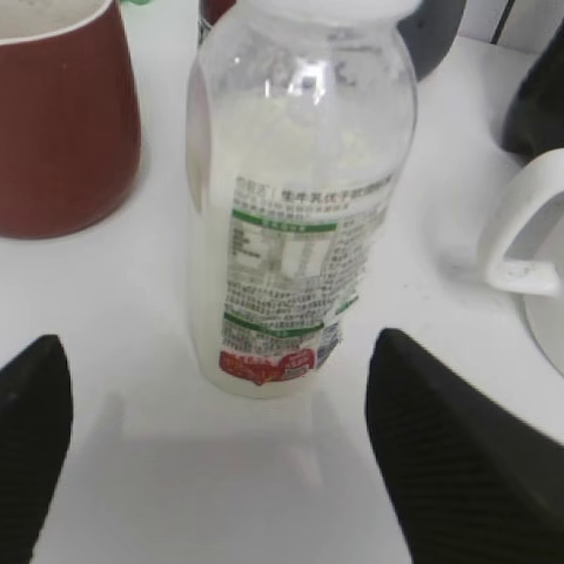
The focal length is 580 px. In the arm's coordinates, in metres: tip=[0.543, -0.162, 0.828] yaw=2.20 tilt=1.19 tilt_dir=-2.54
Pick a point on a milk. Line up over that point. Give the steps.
Milk: pixel (297, 200)
Spot straight below the gripper: (206, 499)
Gap right in the image ≈ 0.015 m
Gap up in the image ≈ 0.029 m
Image right, in the arm's axes = (cos(yaw), sin(yaw)) = (cos(2.20), sin(2.20)) = (-0.589, 0.808)
Image up, in the arm's axes = (-sin(yaw), cos(yaw)) = (-0.808, -0.589)
Move = gap right · image right + gap up · image up = 0.015 · (-0.589, 0.808) + 0.029 · (-0.808, -0.589) = (-0.032, -0.005) m
Goal = tip + move = (0.543, -0.162) + (-0.032, -0.005) = (0.511, -0.167) m
Length of the move = √((-0.032)² + (-0.005)²) = 0.032 m
Lined up before moving (within 0.02 m)? 0.032 ≥ 0.02, so no
